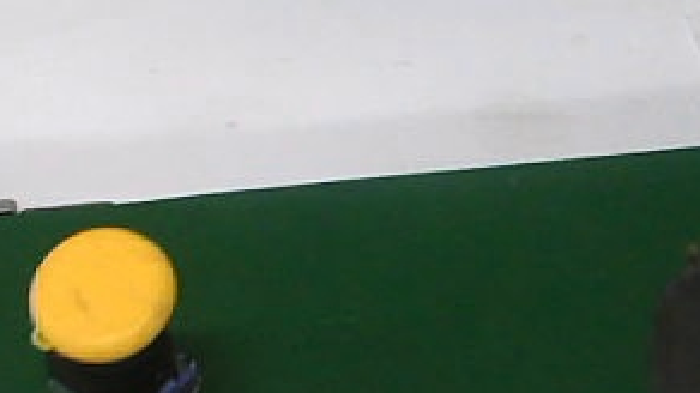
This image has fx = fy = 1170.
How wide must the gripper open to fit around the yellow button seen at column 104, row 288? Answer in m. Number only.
0.037
